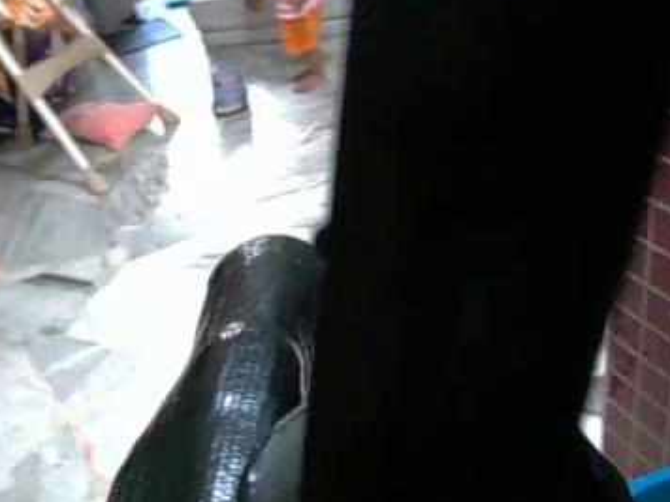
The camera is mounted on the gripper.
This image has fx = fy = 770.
<question>The spot at pixel 224,373 closer than the spot at pixel 637,392? True or false?</question>
<answer>true</answer>
<question>Which has the larger depth value, the spot at pixel 98,361 or the spot at pixel 369,299?</question>
<answer>The spot at pixel 98,361.</answer>
<question>How far away from the viewer does the spot at pixel 405,403 sit?</question>
<answer>Approximately 5.7 cm.</answer>
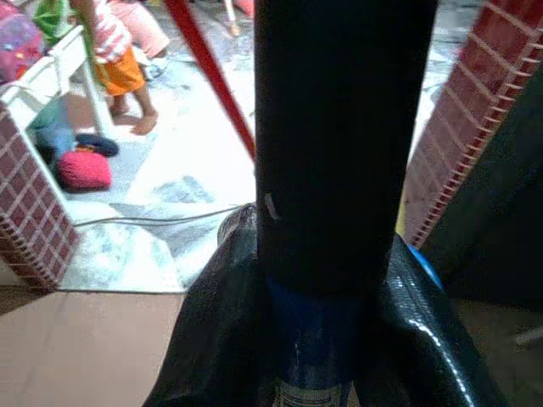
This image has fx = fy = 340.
<question>The spot at pixel 86,94 closer than the spot at pixel 422,248? True or false?</question>
<answer>false</answer>
<question>Which has the larger depth value, the spot at pixel 410,194 or the spot at pixel 447,101?</question>
<answer>The spot at pixel 410,194.</answer>
<question>How far away from the viewer does the spot at pixel 19,183 sit?</question>
<answer>Approximately 73.4 cm.</answer>
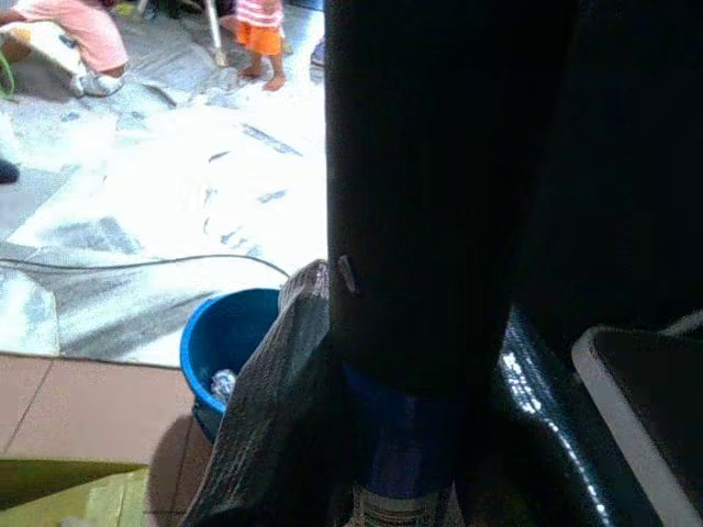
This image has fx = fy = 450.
<question>The spot at pixel 111,169 closer than the spot at pixel 210,310? True or false?</question>
<answer>false</answer>
<question>Which has the larger depth value, the spot at pixel 452,391 or the spot at pixel 63,260?</question>
<answer>The spot at pixel 63,260.</answer>
<question>How far away from the viewer does the spot at pixel 24,261 sit?</question>
<answer>Approximately 104.2 cm.</answer>
